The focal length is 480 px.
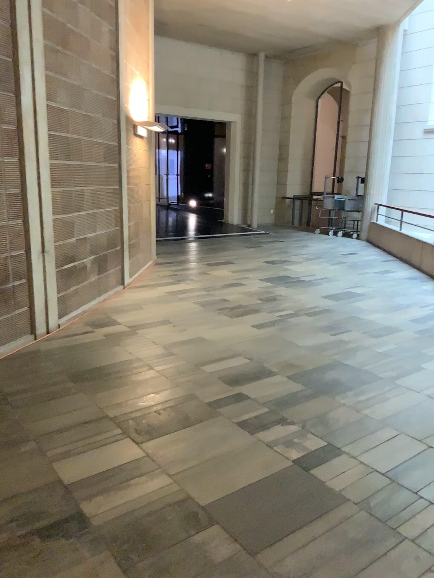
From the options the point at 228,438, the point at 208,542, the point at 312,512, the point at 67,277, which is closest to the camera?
the point at 208,542

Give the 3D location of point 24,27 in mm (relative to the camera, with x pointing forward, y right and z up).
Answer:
(3855, -1548, 2088)

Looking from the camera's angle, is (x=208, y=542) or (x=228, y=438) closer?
(x=208, y=542)

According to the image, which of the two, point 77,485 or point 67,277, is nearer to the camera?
point 77,485

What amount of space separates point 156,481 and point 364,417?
1409 millimetres

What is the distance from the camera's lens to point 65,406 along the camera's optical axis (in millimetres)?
3113

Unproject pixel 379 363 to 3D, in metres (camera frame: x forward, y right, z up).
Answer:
(3.94, 1.33, -0.63)

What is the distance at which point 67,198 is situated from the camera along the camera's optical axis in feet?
15.5

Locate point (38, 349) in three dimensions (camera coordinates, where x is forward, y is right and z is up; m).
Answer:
(4.11, -1.54, -0.54)

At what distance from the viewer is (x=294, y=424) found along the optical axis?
295 cm

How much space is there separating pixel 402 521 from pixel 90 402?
1.98 meters

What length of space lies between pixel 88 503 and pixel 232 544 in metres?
0.70

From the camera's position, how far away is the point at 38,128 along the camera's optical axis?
161 inches

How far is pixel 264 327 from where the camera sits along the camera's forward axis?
480cm

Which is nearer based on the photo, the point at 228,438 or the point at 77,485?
the point at 77,485

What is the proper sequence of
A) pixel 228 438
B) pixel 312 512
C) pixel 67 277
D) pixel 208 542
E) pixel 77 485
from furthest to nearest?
pixel 67 277
pixel 228 438
pixel 77 485
pixel 312 512
pixel 208 542

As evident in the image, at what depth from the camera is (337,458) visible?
261 cm

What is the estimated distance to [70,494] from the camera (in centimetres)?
228

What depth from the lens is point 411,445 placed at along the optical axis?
274 cm

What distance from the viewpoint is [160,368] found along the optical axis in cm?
376

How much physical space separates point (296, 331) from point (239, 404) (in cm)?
165

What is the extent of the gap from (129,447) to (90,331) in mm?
2108

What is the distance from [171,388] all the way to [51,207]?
82.9 inches
